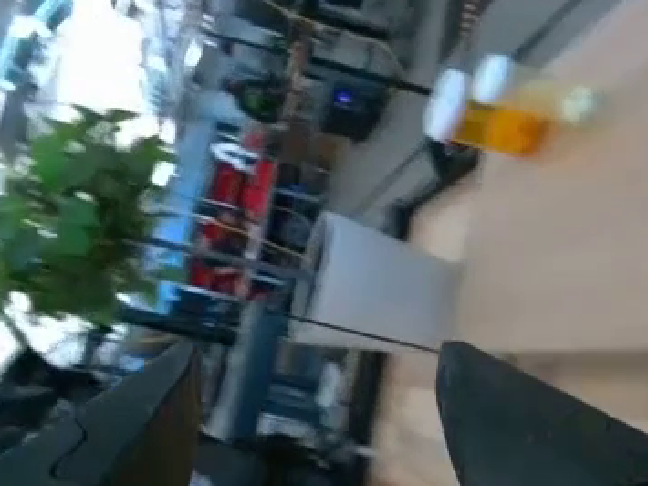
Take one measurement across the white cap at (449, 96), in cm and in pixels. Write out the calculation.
True size ≈ 4.7 cm
Edges: (435, 140), (458, 70)
Size in pixels = √((458 - 435)² + (140 - 70)²) = 74 px
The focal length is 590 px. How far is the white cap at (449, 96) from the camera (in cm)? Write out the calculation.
Distance = focal length × true size / size in pixels = 590 × 4.7 / 74 = 37.5 cm
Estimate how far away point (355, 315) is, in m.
0.539
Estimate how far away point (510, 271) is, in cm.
39.2
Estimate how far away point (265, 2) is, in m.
3.801
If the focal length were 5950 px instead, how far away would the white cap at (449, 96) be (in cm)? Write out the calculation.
Distance = focal length × true size / size in pixels = 5950 × 4.7 / 74 = 377.9 cm
